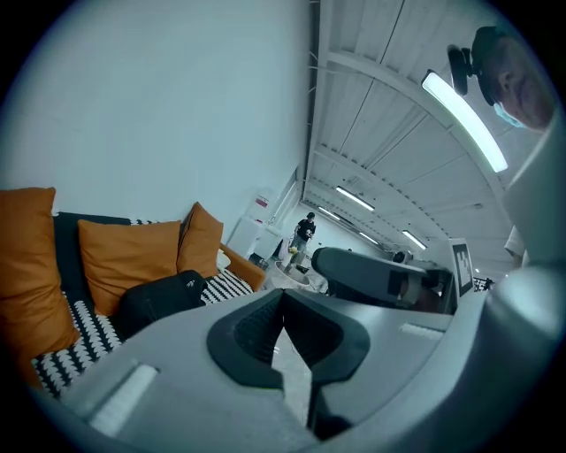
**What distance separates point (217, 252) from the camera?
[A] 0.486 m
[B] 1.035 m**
B

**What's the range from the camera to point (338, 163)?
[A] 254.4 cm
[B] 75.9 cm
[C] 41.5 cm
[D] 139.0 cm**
A

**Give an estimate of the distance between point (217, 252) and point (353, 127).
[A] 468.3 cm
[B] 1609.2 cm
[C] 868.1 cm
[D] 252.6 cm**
D

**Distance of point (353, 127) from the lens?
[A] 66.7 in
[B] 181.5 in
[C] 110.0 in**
A

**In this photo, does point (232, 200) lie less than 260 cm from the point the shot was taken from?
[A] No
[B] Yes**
B

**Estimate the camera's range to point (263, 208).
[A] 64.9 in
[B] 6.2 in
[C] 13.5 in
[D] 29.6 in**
A

